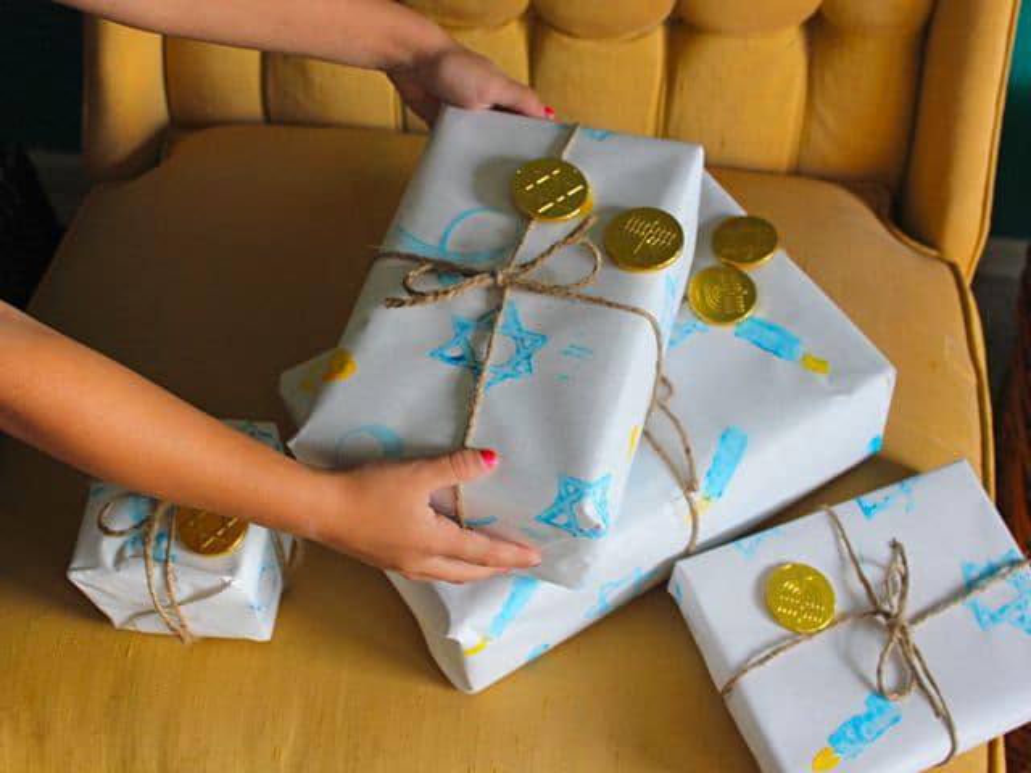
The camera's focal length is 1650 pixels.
Would the wrapped gift box at <730, 453> go between two walls 19 inches apart? Yes
Depth to the wrapped gift box at <730, 453>, please. 32.6 inches
Please work out how wide the embossed gold coin at <551, 190> is. 1.5 inches
How far back from the lens is the embossed gold coin at <551, 190>? 31.4 inches
